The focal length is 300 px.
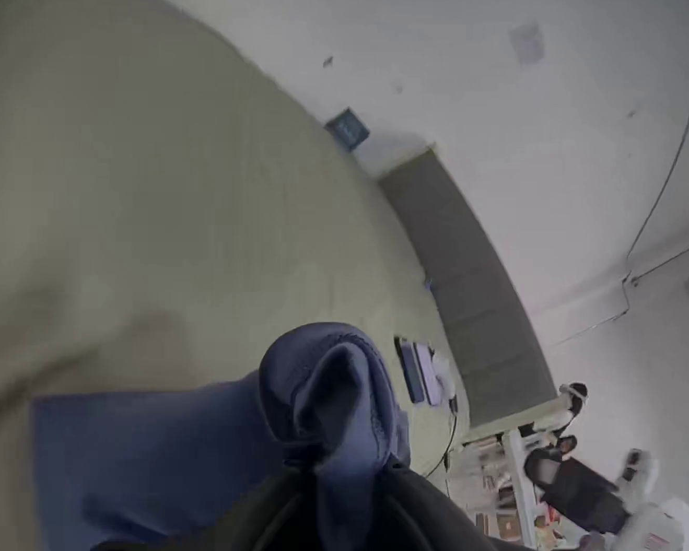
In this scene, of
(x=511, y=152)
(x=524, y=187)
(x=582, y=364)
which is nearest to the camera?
(x=511, y=152)

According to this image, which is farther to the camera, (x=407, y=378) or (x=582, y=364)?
(x=582, y=364)

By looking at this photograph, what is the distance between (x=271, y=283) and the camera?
1.152 feet

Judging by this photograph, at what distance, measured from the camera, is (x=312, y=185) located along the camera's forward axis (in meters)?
0.622

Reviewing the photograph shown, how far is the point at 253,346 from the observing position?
27.6 centimetres

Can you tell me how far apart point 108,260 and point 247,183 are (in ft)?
0.847

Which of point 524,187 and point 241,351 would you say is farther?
point 524,187

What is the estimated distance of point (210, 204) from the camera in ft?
1.048

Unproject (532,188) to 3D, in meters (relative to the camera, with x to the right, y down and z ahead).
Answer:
(1.225, -0.623, 1.679)

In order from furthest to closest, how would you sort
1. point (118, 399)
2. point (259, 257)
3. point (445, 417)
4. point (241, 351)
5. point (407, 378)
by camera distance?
point (445, 417)
point (407, 378)
point (259, 257)
point (241, 351)
point (118, 399)

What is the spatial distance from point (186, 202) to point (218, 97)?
0.314 meters

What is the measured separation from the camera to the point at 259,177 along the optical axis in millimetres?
449

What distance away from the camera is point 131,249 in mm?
206

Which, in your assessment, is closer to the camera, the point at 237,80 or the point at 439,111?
the point at 237,80

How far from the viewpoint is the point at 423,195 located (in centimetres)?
116.8

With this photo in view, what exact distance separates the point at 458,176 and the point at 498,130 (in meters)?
0.345

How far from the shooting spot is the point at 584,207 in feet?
6.324

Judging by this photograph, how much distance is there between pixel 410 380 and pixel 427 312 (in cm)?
31.8

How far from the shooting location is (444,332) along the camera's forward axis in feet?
2.953

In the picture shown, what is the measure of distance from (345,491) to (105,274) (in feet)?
0.717

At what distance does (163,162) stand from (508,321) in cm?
92.7

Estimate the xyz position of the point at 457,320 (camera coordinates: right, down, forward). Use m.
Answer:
(0.365, 0.137, 0.900)

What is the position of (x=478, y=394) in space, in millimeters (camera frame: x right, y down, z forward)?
(405, 345, 780)
